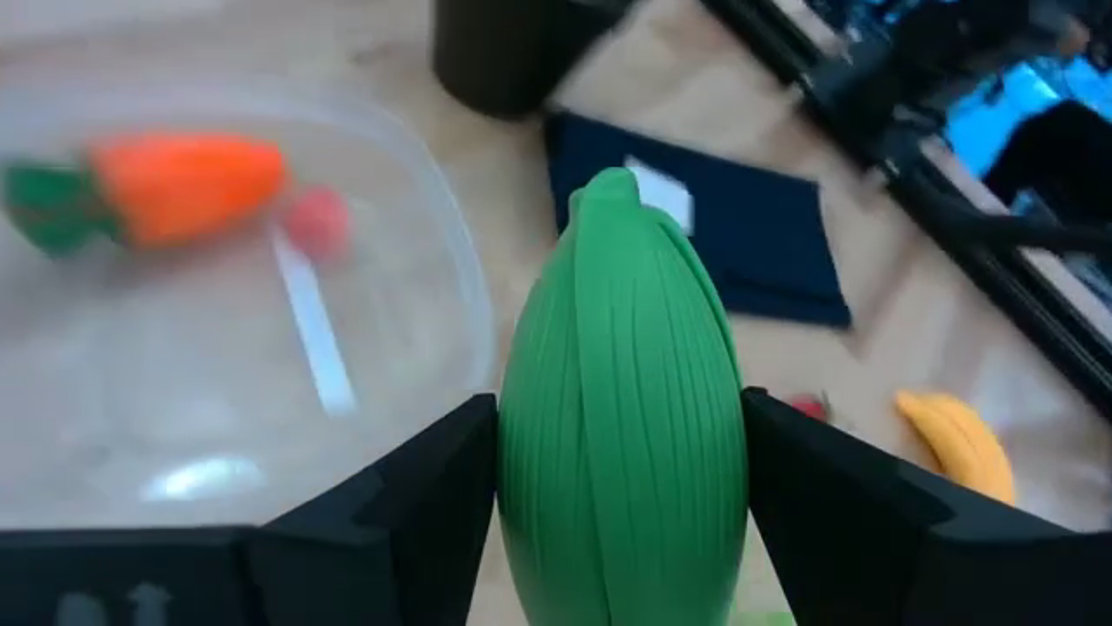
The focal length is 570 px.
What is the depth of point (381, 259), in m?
0.27
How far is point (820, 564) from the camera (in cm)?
7.6
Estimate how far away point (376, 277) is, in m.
0.26
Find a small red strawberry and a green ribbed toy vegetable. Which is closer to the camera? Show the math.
Small red strawberry: at (317, 218), depth ≈ 23.4 cm
Green ribbed toy vegetable: at (622, 400), depth ≈ 9.0 cm
Comparison: 9.0 < 23.4
Closer to the camera: green ribbed toy vegetable
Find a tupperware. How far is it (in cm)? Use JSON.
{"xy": [209, 313], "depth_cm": 22.3}
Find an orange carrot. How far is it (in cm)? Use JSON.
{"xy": [176, 183], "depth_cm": 20.5}
